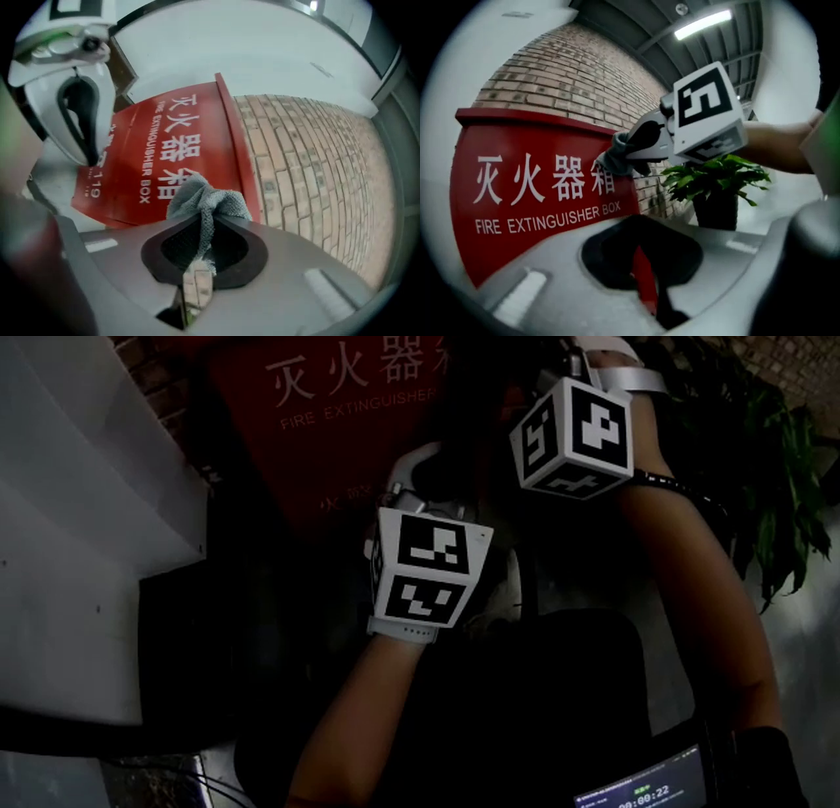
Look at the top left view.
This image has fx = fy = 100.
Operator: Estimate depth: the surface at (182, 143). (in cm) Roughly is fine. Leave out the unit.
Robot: 16
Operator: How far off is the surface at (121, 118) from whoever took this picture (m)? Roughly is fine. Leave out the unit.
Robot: 0.23
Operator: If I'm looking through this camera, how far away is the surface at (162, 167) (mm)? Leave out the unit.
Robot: 149
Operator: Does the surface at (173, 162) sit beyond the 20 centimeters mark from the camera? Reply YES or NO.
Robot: NO
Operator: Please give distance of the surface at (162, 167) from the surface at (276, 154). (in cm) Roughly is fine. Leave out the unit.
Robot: 37
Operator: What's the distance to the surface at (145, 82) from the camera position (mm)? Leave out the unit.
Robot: 353
